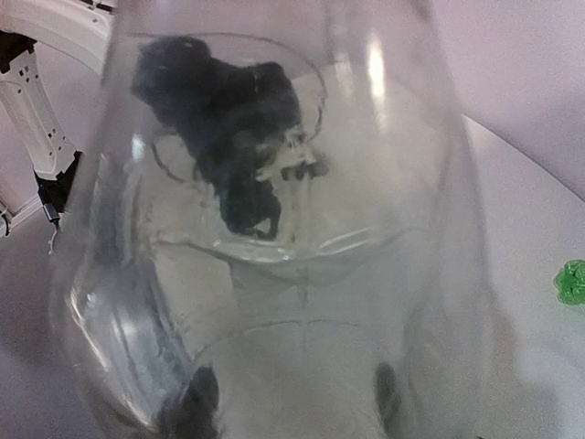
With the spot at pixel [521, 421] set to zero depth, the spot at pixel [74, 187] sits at 17.2 cm.
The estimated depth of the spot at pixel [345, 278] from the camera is 36.1 cm.
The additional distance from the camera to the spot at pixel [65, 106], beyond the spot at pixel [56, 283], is 9.1 cm.
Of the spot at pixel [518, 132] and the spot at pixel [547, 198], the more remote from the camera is the spot at pixel [518, 132].
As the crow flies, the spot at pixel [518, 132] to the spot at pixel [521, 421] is 53.3 cm.
